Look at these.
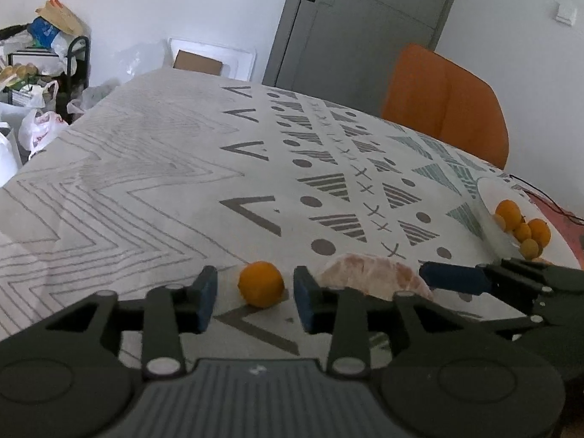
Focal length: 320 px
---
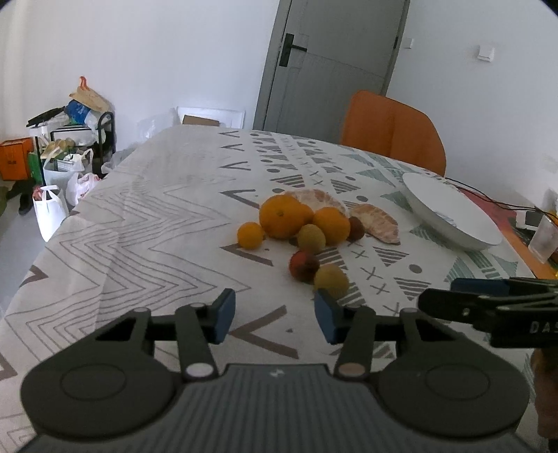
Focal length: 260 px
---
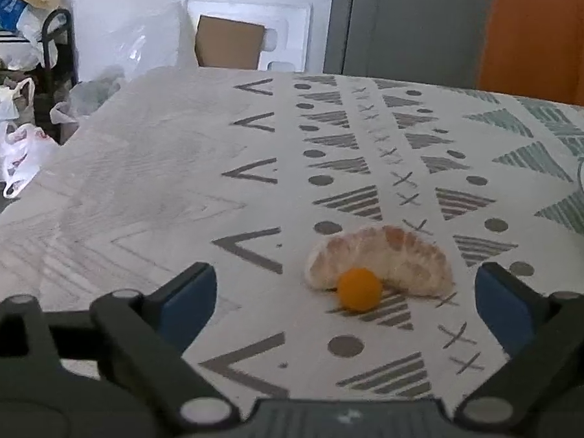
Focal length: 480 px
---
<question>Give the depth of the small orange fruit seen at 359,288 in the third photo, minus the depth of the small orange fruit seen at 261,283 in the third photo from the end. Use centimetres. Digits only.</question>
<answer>9.7</answer>
